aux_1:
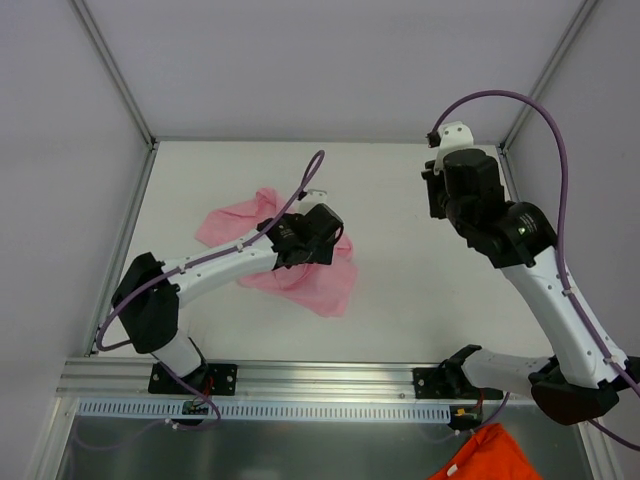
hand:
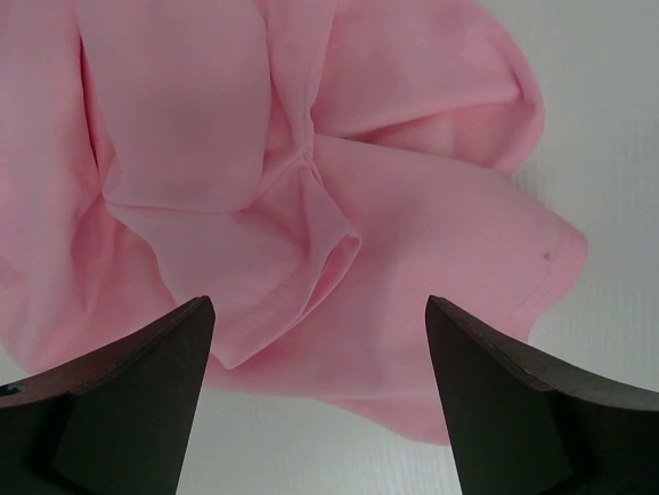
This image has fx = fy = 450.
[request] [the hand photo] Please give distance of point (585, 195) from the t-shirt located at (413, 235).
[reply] ~10.3 cm.
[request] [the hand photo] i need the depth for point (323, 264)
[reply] ~22.0 cm.
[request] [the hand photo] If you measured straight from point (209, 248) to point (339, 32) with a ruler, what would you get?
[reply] ~12.9 cm.
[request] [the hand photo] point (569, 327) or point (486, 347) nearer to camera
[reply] Point (486, 347).
